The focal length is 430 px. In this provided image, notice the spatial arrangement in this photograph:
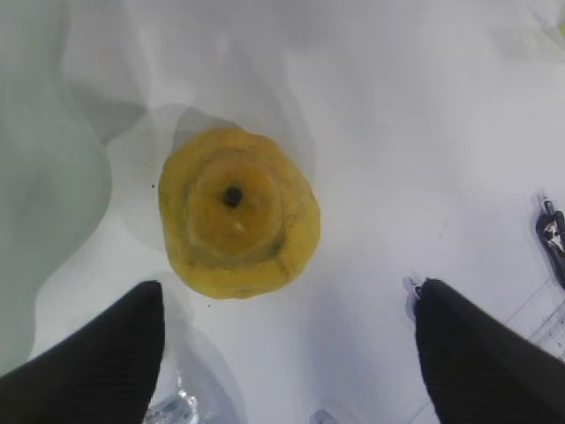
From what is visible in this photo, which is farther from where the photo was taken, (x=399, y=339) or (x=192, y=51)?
(x=399, y=339)

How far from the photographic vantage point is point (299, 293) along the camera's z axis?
0.235 m

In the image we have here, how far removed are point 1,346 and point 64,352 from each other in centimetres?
16.1

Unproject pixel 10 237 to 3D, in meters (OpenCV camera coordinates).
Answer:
(-0.124, 0.018, 0.200)

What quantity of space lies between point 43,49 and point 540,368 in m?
0.209

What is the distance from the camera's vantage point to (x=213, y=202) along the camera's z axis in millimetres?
137

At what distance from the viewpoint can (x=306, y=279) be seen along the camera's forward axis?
234 mm

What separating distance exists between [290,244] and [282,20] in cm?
11.3

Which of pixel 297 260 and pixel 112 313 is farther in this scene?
pixel 297 260

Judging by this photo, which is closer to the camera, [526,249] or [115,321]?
[115,321]

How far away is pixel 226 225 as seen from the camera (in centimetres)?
13.7

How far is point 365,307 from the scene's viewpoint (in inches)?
9.61

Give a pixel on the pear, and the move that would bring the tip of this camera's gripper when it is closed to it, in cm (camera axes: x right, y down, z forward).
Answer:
(239,213), offset (-1.6, -2.7, 1.5)

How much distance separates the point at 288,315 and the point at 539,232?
0.512 feet

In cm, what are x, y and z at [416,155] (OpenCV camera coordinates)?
(7.3, -2.3, 23.6)

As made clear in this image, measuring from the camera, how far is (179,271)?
0.176m

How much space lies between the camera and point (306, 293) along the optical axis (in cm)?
23.6

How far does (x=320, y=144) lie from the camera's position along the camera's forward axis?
0.225 metres
